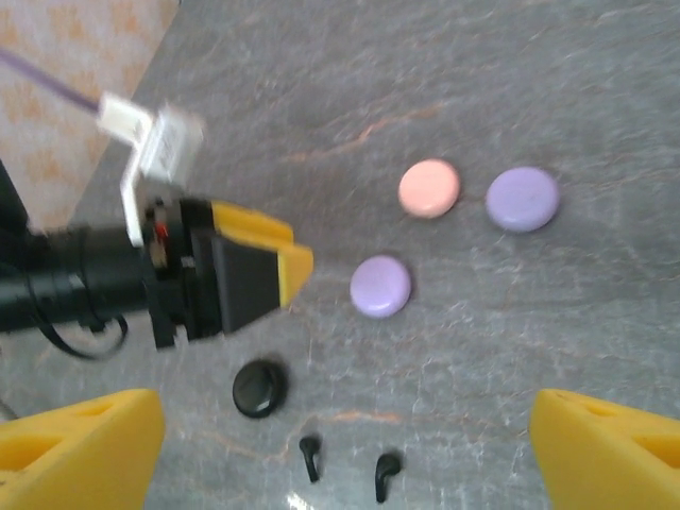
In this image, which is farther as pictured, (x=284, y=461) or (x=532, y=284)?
(x=284, y=461)

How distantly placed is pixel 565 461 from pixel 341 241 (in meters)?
0.31

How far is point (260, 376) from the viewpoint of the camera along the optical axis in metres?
0.35

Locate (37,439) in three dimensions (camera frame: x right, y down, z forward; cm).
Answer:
(-5.2, 3.2, 7.0)

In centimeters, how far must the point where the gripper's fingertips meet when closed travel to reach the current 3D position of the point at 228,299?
15.0

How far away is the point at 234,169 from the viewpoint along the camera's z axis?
1.573 ft

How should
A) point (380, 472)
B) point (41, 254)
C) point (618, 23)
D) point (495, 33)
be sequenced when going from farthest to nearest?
point (495, 33) → point (618, 23) → point (380, 472) → point (41, 254)

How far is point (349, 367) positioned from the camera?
33.3cm

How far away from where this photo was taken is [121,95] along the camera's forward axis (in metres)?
0.72

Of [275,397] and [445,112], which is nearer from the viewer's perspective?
[275,397]

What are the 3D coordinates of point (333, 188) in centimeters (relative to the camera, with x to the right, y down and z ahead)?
(-1.1, -6.1, 40.3)

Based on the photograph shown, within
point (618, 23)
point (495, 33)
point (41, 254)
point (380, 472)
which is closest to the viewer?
point (41, 254)

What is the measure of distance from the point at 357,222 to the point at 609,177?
7.76 inches

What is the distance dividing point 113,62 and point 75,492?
0.81m

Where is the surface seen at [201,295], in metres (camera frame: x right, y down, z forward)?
(-0.078, 0.024, 0.227)

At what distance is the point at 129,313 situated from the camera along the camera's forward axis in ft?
0.80

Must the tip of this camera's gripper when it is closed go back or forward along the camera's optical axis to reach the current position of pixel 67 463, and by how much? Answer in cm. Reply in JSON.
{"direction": "back", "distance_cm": 3.0}

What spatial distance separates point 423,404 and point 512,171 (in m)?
0.18

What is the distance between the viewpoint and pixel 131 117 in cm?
22.4

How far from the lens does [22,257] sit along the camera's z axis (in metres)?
0.21

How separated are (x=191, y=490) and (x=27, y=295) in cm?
24.2

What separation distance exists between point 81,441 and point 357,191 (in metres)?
0.34

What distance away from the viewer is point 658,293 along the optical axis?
0.841ft

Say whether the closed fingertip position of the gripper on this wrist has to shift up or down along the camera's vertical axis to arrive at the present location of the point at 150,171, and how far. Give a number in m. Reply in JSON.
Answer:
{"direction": "up", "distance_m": 0.077}

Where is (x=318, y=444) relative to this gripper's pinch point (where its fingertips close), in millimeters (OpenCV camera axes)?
(-21, 116, 230)

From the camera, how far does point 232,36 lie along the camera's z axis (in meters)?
0.58
